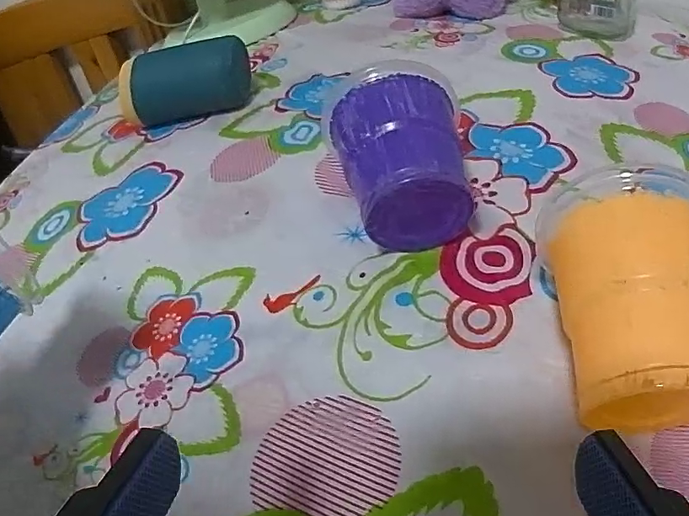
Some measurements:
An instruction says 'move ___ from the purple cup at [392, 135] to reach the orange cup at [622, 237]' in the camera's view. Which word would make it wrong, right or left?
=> left
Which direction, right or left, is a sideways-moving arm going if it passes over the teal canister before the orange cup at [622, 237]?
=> right
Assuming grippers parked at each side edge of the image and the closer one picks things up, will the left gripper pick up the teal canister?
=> yes
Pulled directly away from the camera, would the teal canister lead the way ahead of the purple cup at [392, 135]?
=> yes
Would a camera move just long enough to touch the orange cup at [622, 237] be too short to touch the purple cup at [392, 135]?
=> yes
